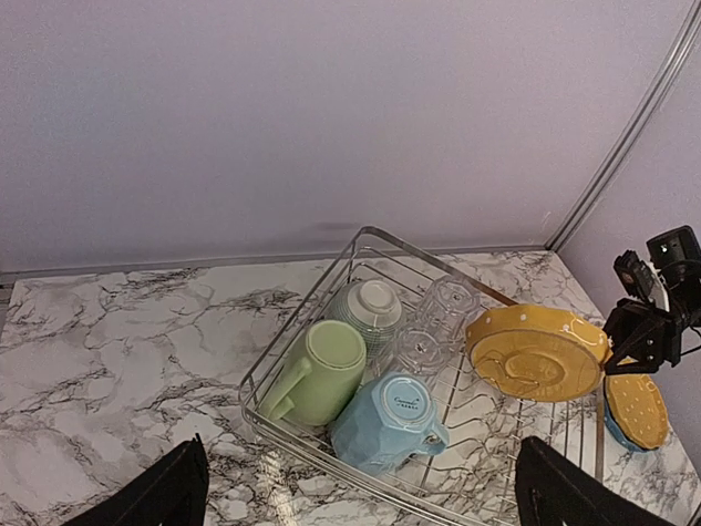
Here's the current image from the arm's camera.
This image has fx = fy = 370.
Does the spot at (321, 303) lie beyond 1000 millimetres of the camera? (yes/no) No
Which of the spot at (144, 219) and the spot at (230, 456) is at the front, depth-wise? The spot at (230, 456)
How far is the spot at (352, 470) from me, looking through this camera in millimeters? 335 millimetres
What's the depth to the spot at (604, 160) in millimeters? 700 millimetres
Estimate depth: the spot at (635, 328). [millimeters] 346 millimetres
